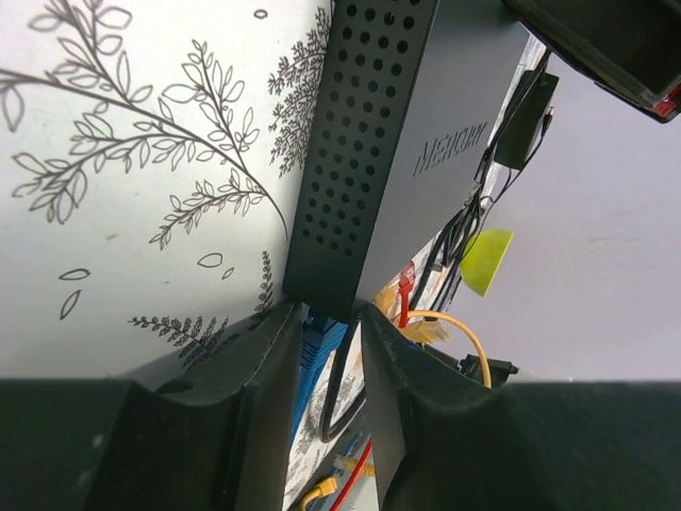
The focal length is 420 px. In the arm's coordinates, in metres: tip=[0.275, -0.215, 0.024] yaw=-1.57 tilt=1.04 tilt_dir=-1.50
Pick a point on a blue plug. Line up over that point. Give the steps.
Blue plug: at (317, 342)
Where the gripper would land: (327, 309)
Gap right in the picture ≈ -0.007 m
Gap up in the picture ≈ -0.013 m
Picture right, in the arm's axes = (cos(yaw), sin(yaw)) = (cos(-1.57), sin(-1.57)) = (0.001, -1.000)
Picture up, in the arm's axes = (-sin(yaw), cos(yaw)) = (1.000, 0.001)
Move = gap right × picture right + gap up × picture up = -0.007 × (0.001, -1.000) + (-0.013) × (1.000, 0.001) = (-0.013, 0.007) m
New position = tip + move = (0.275, -0.215) + (-0.013, 0.007) = (0.262, -0.208) m
Distance to move = √((-0.013)² + 0.007²) = 0.015 m
Lined up before the move (within 0.02 m)? 0.015 < 0.02, so yes
